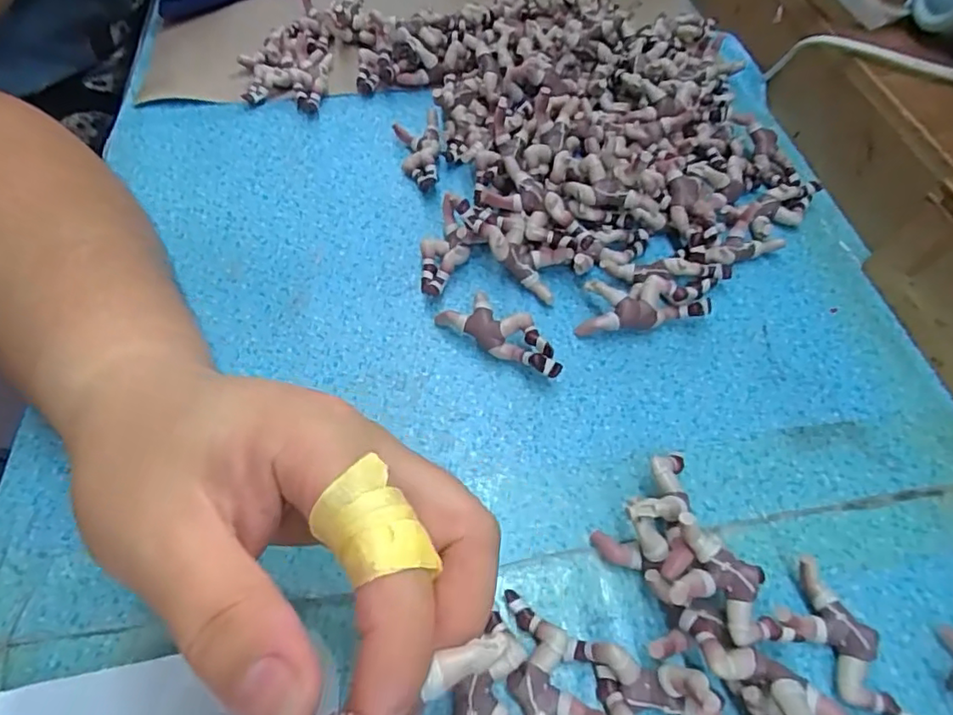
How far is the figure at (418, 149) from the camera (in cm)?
34.7
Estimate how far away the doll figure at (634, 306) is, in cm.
27.8
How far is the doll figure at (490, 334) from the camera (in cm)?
26.9
